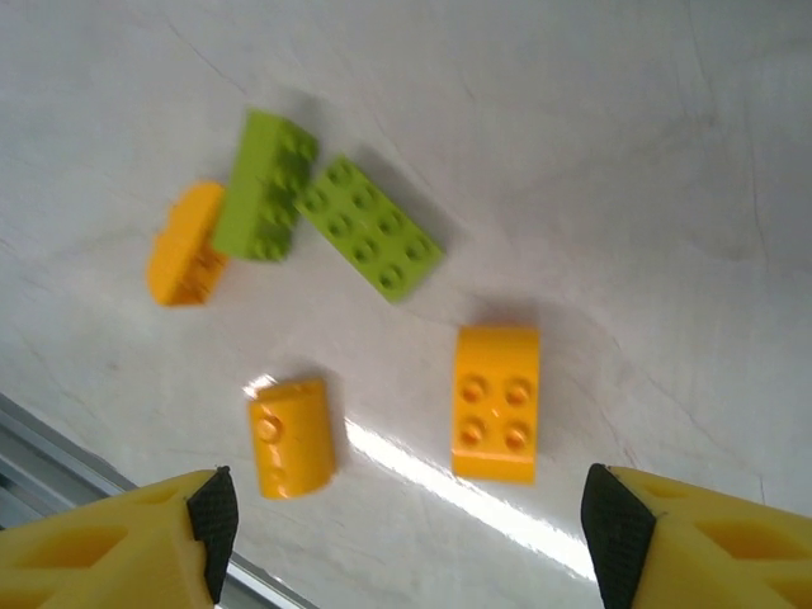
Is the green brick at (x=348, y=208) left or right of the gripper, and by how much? 25mm left.
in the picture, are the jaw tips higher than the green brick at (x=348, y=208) No.
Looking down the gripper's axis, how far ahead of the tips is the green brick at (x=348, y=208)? 145mm.
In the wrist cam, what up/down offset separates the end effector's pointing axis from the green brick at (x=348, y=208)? 15mm up.
